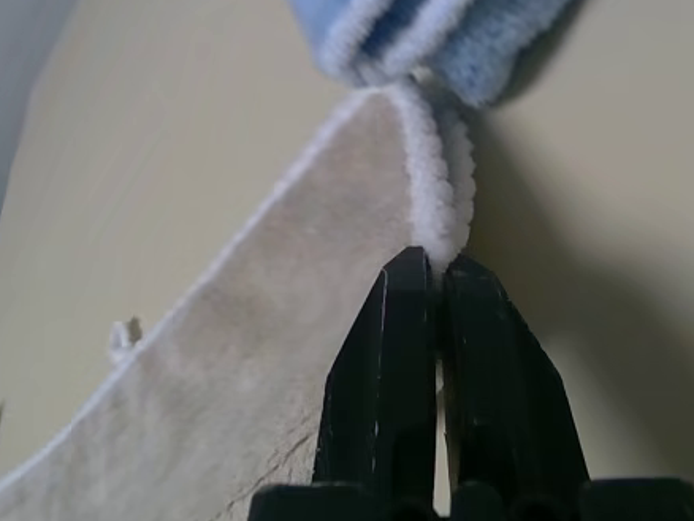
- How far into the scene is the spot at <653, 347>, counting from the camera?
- 11.6 cm.
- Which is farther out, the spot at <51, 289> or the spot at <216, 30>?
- The spot at <51, 289>.
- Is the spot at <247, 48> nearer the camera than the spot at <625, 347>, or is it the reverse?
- The spot at <625, 347>.
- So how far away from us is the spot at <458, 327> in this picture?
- 9.7 cm.
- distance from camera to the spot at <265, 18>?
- 33.7 cm.
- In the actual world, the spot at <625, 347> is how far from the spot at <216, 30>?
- 36.0 cm.
